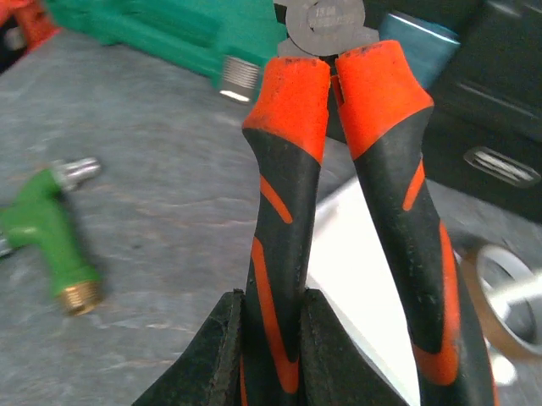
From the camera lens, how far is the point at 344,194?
0.28 m

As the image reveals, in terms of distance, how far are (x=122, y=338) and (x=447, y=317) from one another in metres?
0.20

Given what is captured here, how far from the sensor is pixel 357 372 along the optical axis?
5.7 cm

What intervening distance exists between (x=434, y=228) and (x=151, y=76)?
1.084 ft

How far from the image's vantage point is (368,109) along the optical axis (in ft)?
0.25

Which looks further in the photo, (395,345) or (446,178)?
(446,178)

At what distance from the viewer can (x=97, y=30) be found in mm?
314

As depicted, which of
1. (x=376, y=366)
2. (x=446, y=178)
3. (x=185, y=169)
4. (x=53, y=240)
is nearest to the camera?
(x=53, y=240)

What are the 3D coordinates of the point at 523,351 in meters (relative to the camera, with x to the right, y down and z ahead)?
(0.189, 0.111, 0.250)

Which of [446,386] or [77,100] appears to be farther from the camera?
[77,100]

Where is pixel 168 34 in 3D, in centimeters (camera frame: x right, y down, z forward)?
(-10.2, -16.4, 31.1)

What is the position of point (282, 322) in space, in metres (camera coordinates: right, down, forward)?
(0.001, 0.027, 0.078)

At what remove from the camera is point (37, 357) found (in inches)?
7.52

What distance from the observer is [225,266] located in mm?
245

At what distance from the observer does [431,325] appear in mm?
70

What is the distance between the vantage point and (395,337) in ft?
0.75

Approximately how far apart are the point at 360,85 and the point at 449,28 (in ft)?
0.63

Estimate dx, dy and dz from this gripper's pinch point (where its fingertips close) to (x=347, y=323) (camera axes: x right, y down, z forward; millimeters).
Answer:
(51, 51, 143)

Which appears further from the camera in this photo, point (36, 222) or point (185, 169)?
point (185, 169)

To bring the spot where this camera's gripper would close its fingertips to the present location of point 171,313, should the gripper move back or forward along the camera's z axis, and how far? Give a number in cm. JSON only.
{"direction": "forward", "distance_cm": 12.5}

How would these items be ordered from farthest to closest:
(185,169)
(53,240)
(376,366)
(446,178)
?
(446,178), (185,169), (376,366), (53,240)

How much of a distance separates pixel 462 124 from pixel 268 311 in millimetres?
270

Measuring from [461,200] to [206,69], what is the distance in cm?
28.7

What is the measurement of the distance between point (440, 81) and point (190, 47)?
0.22m

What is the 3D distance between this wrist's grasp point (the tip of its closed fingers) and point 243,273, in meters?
0.15

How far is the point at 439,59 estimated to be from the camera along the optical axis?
23.0 centimetres

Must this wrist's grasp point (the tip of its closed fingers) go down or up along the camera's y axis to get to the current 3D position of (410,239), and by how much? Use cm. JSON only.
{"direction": "up", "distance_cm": 2.6}
